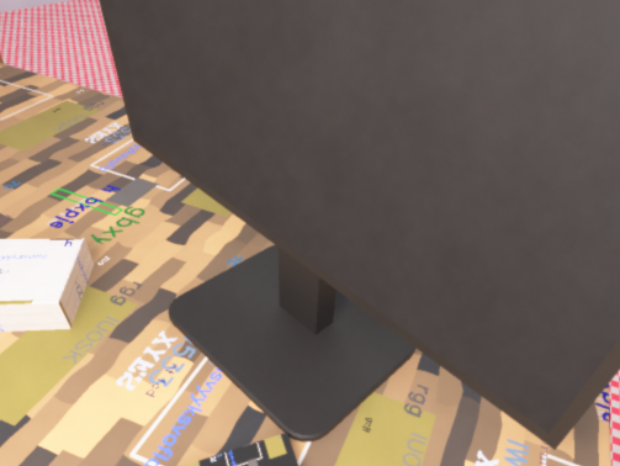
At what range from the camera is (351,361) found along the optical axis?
0.454 m

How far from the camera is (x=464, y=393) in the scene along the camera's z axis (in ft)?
1.434

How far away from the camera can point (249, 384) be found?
43.3 cm

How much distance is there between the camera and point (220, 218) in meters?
0.641

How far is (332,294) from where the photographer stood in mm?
461

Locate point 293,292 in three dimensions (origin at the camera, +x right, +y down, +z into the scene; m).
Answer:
(-0.015, 0.060, 0.475)

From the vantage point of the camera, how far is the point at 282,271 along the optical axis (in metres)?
0.473

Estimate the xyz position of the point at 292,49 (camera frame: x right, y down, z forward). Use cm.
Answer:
(-0.9, -11.4, 32.2)

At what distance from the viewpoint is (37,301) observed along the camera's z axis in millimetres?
469

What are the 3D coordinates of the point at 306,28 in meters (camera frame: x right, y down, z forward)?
(-0.001, -0.121, 0.306)

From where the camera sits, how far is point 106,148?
76.3cm

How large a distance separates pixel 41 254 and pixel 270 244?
0.777 feet

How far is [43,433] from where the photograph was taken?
40.5cm

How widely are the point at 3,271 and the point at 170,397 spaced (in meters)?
0.211
